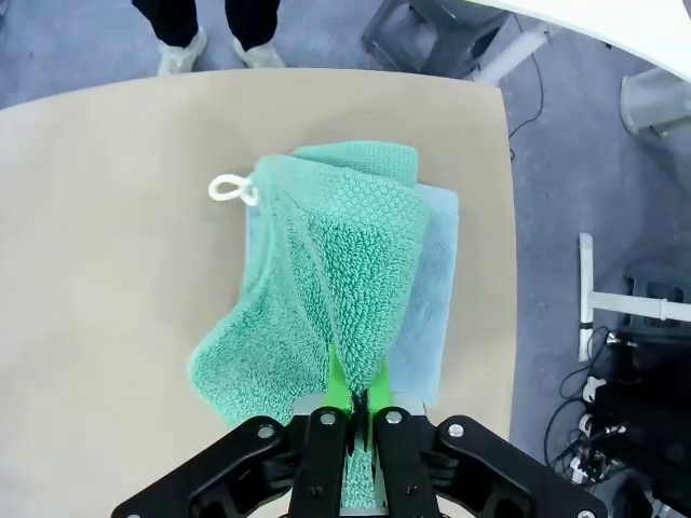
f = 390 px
Relative to the camera, the spot at 192,105 sits at a depth of 31 centimeters.
In the real scene, the spot at 149,422 and the spot at 92,196 are separated by 21 centimeters, point to point.
Judging by eye, the spot at 532,201 is 131 centimeters from the camera.
Between the spot at 615,15 and the spot at 91,90, the one that comes first in depth is the spot at 91,90.
Going straight from the spot at 91,90 to the spot at 192,105 covers 11 centimeters.
The photo places the spot at 476,94 at a depth of 34 centimeters.
In this image, the depth of the spot at 149,422 is roughly 30 centimeters.
The range from the camera to the spot at 92,196 is 29 centimeters.
